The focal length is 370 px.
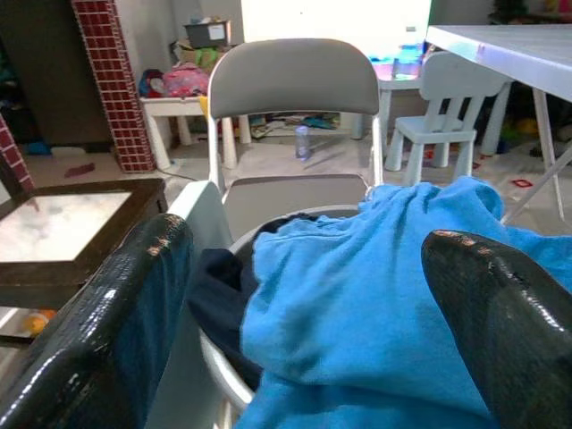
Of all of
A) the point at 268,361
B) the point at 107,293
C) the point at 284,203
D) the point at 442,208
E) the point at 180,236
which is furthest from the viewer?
the point at 284,203

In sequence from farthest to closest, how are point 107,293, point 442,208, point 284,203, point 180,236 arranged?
point 284,203 → point 442,208 → point 180,236 → point 107,293

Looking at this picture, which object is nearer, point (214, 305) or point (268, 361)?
point (268, 361)

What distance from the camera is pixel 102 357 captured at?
0.183ft

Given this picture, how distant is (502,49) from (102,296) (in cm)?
91.0

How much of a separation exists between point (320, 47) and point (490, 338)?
934mm

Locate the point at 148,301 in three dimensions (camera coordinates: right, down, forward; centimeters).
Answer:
(-2.7, 1.7, 6.9)

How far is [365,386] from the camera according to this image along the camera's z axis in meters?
0.203

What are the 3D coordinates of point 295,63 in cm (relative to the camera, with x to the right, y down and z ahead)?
(1.6, -37.6, 89.8)

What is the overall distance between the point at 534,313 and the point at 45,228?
0.954 meters

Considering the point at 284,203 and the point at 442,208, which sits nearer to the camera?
the point at 442,208

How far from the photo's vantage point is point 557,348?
5.9cm

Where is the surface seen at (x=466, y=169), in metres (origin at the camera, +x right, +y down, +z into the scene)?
(0.824, -0.209, 1.667)

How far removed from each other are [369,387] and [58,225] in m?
0.837

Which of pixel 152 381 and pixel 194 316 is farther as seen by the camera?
pixel 194 316

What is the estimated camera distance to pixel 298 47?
0.897m

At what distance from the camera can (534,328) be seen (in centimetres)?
6.2

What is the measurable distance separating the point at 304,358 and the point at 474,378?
0.154 metres

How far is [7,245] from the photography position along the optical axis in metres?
0.765

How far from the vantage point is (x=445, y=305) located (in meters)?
0.094

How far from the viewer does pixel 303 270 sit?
268 millimetres

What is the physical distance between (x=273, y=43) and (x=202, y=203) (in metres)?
0.616

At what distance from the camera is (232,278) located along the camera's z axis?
0.355 metres
